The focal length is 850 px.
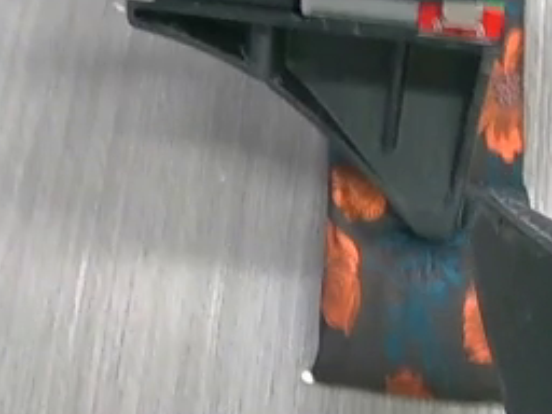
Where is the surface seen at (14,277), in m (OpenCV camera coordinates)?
(-0.102, 0.027, 0.331)

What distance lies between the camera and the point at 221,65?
1.121 ft

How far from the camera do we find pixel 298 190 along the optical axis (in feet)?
1.061

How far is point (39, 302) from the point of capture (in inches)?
12.84

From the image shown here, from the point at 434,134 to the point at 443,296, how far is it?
6.5 cm

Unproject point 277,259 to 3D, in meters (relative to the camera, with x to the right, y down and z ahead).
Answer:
(0.000, 0.019, 0.318)

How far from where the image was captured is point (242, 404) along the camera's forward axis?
12.05 inches

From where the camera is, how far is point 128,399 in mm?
312

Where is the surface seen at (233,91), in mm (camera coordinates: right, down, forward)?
(-17, -47, 338)

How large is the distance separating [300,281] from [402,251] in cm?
4.3

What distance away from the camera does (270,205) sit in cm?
32.3

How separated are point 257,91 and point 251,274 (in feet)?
0.240

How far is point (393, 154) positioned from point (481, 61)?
45 millimetres

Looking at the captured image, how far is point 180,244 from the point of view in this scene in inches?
12.78

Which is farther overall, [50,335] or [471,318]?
[50,335]

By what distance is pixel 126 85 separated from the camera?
1.134ft

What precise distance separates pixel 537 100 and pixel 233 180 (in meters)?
0.119

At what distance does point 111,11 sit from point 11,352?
145 mm

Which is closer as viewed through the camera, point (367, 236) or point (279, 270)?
point (367, 236)

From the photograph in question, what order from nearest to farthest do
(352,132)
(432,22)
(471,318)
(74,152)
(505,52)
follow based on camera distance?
(432,22) < (352,132) < (471,318) < (505,52) < (74,152)

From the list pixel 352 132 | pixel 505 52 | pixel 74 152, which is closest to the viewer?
pixel 352 132

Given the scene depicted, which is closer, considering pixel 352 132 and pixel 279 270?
pixel 352 132

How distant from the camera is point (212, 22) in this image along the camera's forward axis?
227 mm
